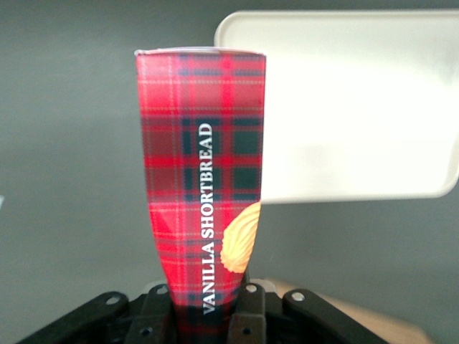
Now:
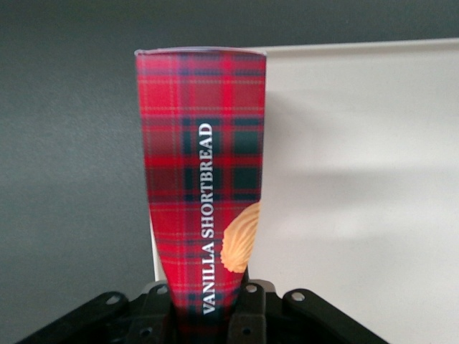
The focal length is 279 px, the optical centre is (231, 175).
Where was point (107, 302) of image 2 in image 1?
on the gripper
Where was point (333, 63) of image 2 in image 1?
[324, 22]
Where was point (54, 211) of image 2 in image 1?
hidden
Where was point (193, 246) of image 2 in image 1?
moved
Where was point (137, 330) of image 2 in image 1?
on the gripper
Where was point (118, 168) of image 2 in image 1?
hidden
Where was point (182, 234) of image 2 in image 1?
moved
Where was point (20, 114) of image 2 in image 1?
[144, 44]
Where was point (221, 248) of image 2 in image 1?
moved
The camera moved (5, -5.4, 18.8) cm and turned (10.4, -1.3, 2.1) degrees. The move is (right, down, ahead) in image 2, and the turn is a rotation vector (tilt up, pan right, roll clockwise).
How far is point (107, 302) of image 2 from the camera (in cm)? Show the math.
Same point in image 1: it moves with the camera, so can't triangulate
Depth ≈ 10.7 cm
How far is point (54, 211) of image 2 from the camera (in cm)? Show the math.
Same point in image 1: hidden, so can't triangulate
Depth ≈ 22.3 cm
